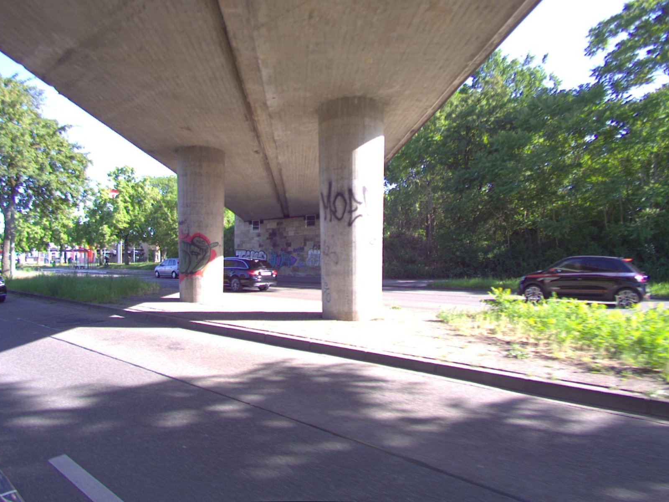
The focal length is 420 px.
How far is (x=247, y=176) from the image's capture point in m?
16.0

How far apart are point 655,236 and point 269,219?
24121 millimetres

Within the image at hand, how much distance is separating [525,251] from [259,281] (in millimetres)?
17008

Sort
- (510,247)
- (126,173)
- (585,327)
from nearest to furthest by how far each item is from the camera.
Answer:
(585,327) < (510,247) < (126,173)

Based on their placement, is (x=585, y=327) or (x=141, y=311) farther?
(x=141, y=311)

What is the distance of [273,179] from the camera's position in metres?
18.0

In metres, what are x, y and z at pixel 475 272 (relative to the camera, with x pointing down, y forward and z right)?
(1.27, 26.03, 8.52)

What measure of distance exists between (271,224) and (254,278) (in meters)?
16.6

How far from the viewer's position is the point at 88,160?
21.5 meters

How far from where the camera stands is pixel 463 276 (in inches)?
1039

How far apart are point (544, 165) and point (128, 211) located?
4865cm

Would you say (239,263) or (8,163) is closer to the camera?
(239,263)

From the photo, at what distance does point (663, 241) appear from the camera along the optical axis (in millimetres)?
22259

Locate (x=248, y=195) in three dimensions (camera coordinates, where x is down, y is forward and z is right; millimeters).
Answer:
(-2699, 20742, -4353)

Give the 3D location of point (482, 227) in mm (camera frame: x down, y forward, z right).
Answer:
(-1416, 26857, 9208)

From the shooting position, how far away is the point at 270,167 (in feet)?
51.0

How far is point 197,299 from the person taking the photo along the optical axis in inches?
448

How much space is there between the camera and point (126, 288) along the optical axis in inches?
566

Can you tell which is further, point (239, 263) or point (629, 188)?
point (629, 188)

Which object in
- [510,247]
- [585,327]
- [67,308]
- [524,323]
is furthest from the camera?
[510,247]

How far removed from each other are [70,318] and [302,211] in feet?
63.4

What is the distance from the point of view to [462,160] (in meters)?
28.7

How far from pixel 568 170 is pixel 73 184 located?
25723 mm
